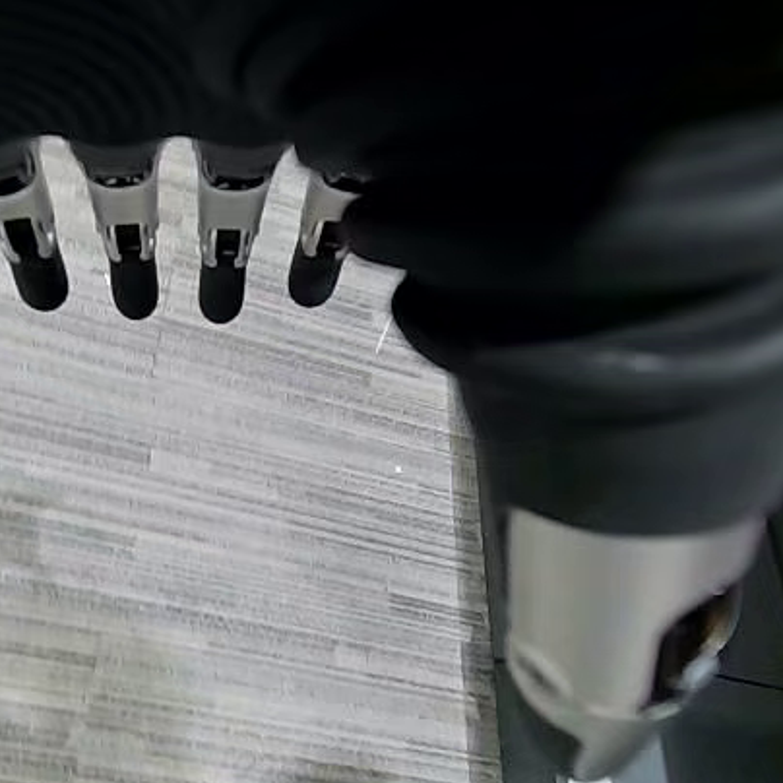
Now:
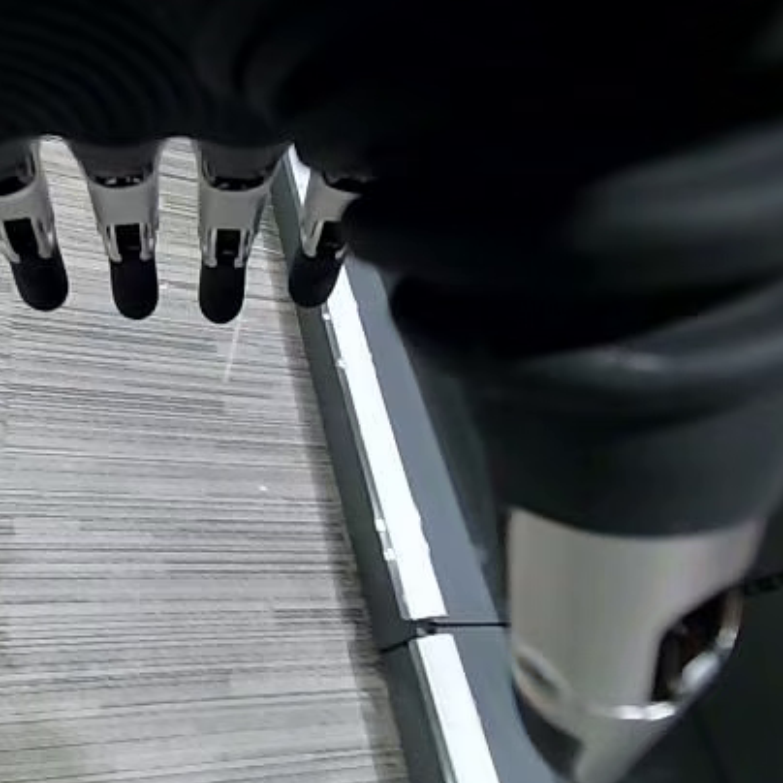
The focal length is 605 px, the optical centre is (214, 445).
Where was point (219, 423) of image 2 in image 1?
[363, 394]
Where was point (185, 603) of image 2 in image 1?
[301, 564]
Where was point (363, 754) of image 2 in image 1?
[459, 757]
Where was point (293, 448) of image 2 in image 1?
[437, 435]
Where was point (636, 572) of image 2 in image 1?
on the gripper
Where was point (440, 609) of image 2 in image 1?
hidden
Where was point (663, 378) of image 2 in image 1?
on the gripper
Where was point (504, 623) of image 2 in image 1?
hidden
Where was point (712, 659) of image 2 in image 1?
on the gripper
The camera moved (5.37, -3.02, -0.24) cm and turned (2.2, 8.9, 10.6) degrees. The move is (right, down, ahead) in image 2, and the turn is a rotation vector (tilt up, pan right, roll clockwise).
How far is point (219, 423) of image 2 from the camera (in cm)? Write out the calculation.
In image 1: (363, 394)
Lens distortion: small
With the camera's turn undone = (363, 394) rotated by (-2.2, -8.9, -10.6) degrees = (257, 401)
Parallax in x = 257 − 219 = 38 px
Pixels from centre = 257 − 214 = 43 px
Depth = (focal length × move right − pixels from centre × move ahead) / parallax = (605 × 5.37 − 43 × (-0.24)) / 38 = (3248.85 − (-10.32)) / 38 = 3259.17 / 38 = 85.8 cm
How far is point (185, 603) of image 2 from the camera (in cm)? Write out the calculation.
In image 1: (301, 564)
Lens distortion: small
With the camera's turn undone = (301, 564) rotated by (-2.2, -8.9, -10.6) degrees = (230, 577)
Parallax in x = 230 − 185 = 45 px
Pixels from centre = 230 − 214 = 16 px
Depth = (focal length × move right − pixels from centre × move ahead) / parallax = (605 × 5.37 − 16 × (-0.24)) / 45 = (3248.85 − (-3.84)) / 45 = 3252.69 / 45 = 72.3 cm
